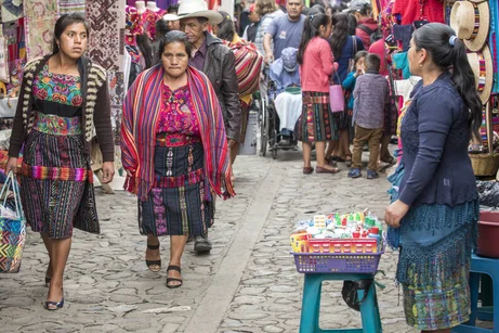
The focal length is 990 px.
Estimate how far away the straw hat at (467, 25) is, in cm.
696.5
